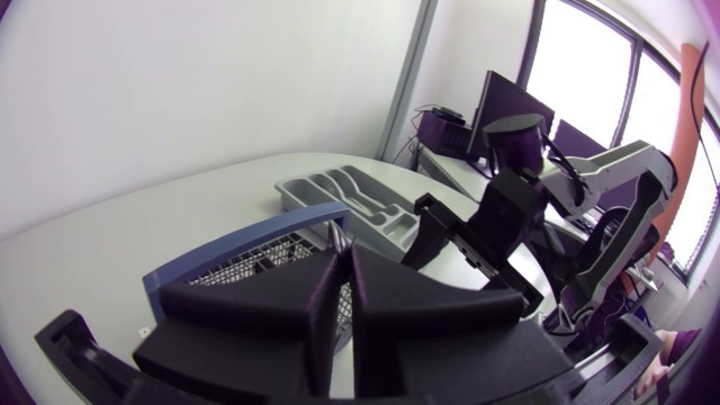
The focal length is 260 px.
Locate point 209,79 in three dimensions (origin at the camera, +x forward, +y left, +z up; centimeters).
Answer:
(53.7, 35.3, 26.4)

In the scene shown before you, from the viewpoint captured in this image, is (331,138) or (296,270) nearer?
(296,270)

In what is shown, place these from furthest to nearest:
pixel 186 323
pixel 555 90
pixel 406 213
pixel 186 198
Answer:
pixel 555 90 → pixel 406 213 → pixel 186 198 → pixel 186 323

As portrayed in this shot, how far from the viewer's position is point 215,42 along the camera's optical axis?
19.52 inches

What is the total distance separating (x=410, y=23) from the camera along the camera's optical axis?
1.155 m

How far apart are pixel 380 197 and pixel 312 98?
0.444 meters

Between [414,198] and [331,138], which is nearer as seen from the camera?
[414,198]

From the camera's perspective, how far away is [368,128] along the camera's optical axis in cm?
129.9

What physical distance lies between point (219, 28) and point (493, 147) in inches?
24.95

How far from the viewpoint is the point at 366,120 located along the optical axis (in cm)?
124.6

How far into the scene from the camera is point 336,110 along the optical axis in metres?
1.028

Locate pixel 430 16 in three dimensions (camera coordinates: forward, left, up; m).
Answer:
(0.784, -0.308, 0.637)

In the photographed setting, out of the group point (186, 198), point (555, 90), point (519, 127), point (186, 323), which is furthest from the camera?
point (555, 90)

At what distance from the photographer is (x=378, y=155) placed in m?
1.074

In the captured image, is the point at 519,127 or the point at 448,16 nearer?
the point at 519,127

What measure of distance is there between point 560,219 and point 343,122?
1.268 meters

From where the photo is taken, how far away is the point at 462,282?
49.5 cm

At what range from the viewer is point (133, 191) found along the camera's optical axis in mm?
464

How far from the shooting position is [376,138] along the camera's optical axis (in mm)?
1431

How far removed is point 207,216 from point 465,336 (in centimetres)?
55.0

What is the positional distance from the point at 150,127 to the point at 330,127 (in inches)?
27.93

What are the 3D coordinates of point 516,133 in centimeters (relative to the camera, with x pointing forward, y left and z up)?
(21.7, -17.1, 5.2)

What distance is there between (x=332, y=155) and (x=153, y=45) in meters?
0.714
